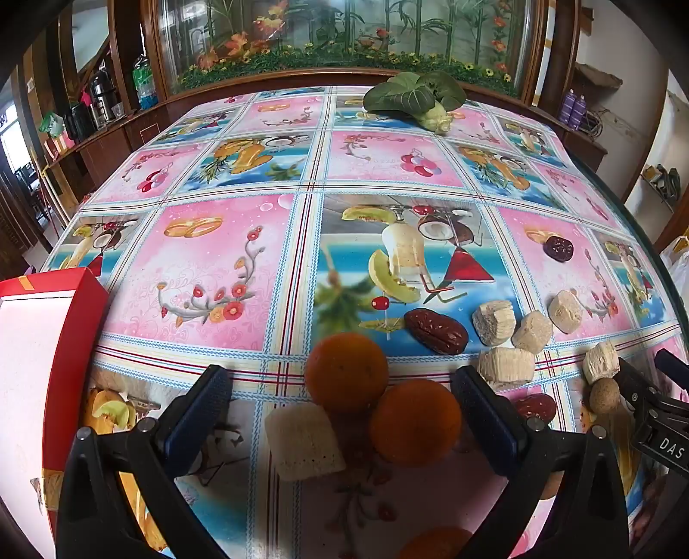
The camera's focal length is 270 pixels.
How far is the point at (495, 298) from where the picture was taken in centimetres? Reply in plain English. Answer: The point at (495, 298) lies at roughly 14 cm from the camera.
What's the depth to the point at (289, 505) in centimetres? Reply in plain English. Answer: The point at (289, 505) appears at a camera distance of 8 cm.
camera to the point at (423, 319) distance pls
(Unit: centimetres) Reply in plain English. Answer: The camera is separated from the point at (423, 319) by 12 cm.
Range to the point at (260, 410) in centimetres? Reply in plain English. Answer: The camera is separated from the point at (260, 410) by 10 cm.
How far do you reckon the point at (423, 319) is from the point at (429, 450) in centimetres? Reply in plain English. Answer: The distance from the point at (423, 319) to the point at (429, 450) is 6 cm.
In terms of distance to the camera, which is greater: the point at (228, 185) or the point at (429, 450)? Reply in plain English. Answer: As for the point at (228, 185) and the point at (429, 450), the farther away is the point at (228, 185).
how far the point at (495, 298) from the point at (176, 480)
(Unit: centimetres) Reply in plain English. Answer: The segment joining the point at (495, 298) and the point at (176, 480) has a length of 19 cm.
